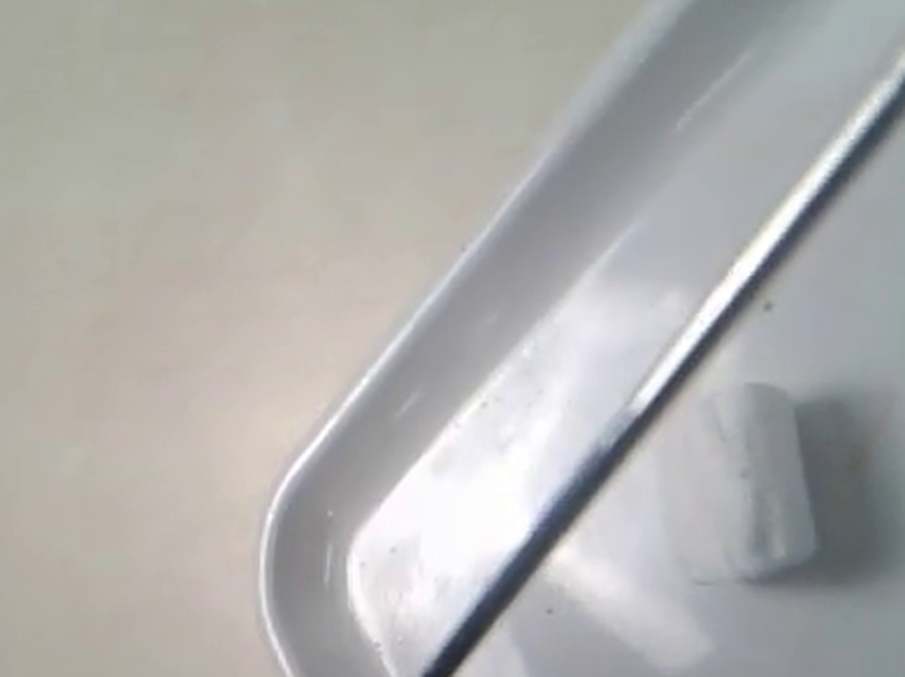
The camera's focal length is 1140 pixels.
<question>Quick check: width of the white block @ (739, 518)?</question>
<answer>approx. 0.022 m</answer>
<question>Let me know the depth of the white block @ (739, 518).</question>
<answer>approx. 0.164 m</answer>
